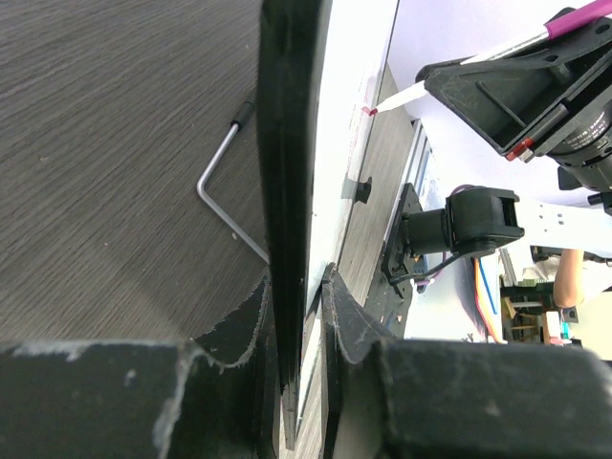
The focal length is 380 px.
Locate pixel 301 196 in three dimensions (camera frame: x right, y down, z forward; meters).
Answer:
(-0.001, -0.006, 0.065)

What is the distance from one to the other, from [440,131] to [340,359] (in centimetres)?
77.7

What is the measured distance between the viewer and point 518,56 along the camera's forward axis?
254 mm

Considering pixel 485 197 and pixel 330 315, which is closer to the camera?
pixel 330 315

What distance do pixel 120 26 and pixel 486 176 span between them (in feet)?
2.489

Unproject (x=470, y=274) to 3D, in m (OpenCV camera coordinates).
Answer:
(0.391, 0.103, 0.890)

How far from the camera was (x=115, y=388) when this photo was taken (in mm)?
31

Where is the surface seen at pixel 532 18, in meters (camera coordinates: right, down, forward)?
(0.352, -0.333, 0.580)

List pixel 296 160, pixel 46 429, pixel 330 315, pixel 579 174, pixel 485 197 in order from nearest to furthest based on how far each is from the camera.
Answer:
1. pixel 46 429
2. pixel 296 160
3. pixel 330 315
4. pixel 579 174
5. pixel 485 197

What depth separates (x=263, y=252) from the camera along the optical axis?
0.299 metres

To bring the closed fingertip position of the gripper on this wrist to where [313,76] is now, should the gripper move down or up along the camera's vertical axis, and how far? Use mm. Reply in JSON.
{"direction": "up", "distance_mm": 40}

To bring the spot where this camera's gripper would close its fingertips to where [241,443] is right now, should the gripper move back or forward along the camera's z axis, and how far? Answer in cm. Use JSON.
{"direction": "back", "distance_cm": 9.0}

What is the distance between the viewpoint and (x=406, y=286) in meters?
0.536

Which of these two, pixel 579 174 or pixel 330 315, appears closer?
pixel 330 315

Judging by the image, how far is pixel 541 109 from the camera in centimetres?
25.7

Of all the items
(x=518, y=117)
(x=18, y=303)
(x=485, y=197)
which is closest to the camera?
(x=18, y=303)

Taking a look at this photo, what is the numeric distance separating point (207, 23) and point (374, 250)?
12.18 inches

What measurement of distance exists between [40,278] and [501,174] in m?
0.827

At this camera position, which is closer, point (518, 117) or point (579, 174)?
point (518, 117)

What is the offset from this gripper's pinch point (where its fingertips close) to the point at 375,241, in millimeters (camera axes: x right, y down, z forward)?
(91, -6, 333)

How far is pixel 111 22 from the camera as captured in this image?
221 mm

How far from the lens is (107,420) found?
0.097ft

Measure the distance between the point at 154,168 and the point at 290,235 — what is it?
0.616ft

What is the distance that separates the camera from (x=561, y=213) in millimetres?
488

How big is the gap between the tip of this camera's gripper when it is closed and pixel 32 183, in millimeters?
134

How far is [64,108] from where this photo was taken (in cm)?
19.1

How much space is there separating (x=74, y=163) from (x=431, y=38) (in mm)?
632
